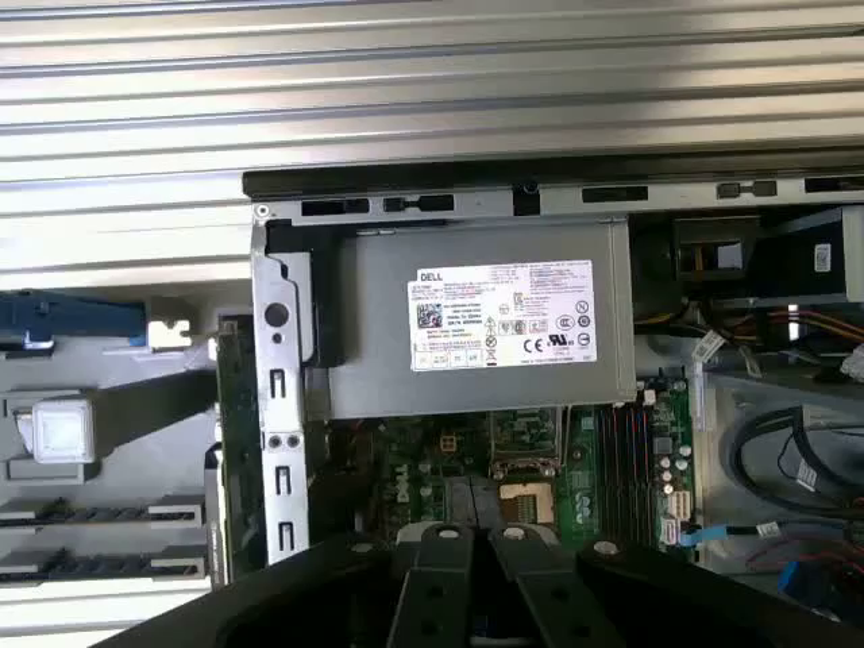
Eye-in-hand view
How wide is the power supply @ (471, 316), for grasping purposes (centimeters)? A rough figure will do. About 8 cm.
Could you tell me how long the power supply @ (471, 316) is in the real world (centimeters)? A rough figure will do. About 12 cm.
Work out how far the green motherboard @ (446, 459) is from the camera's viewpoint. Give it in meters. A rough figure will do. About 0.37 m.
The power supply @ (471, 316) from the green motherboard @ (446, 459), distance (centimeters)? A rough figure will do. About 17 cm.
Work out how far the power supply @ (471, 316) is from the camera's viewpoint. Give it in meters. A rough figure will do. About 0.22 m.
